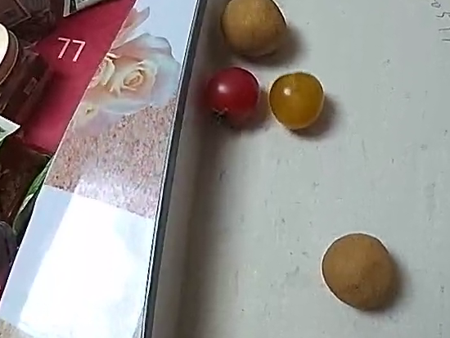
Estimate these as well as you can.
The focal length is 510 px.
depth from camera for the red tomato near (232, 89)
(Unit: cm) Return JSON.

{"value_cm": 19}

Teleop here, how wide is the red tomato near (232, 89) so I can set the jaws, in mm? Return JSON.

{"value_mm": 22}

